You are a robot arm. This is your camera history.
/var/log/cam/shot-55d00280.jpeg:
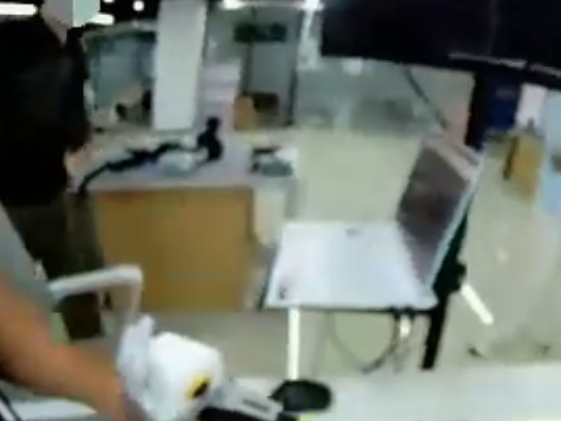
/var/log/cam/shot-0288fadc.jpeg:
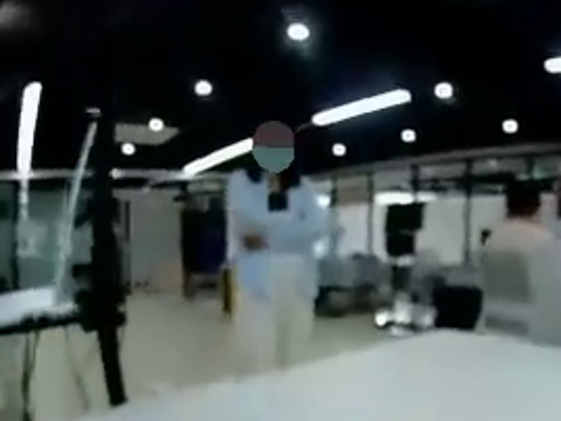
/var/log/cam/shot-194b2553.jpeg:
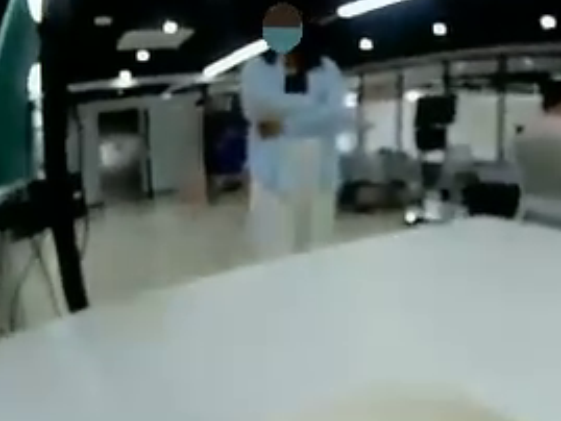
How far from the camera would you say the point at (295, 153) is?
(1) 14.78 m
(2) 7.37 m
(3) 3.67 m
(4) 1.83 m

(4) 1.83 m

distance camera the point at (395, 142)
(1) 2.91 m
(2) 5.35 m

(2) 5.35 m

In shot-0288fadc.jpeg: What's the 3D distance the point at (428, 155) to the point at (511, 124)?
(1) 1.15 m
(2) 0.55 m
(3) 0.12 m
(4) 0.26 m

(1) 1.15 m

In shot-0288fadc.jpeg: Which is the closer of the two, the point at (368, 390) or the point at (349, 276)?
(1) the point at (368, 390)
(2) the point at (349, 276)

(1) the point at (368, 390)

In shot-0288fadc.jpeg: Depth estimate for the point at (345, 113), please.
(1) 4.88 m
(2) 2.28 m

(1) 4.88 m

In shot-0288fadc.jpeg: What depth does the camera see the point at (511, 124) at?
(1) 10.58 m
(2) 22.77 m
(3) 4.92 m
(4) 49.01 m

(3) 4.92 m

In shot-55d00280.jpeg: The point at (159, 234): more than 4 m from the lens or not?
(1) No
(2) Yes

(1) No

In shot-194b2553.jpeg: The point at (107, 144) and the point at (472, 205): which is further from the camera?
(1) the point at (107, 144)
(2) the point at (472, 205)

(1) the point at (107, 144)

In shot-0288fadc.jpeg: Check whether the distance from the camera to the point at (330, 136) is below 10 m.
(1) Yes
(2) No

(1) Yes

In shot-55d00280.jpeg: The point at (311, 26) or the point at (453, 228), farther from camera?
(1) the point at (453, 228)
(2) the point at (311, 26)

(2) the point at (311, 26)

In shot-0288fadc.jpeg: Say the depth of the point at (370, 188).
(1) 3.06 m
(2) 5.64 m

(2) 5.64 m

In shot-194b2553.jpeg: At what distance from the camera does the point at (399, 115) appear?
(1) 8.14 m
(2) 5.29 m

(2) 5.29 m

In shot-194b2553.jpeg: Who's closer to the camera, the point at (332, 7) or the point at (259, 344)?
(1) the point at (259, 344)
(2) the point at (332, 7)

(1) the point at (259, 344)

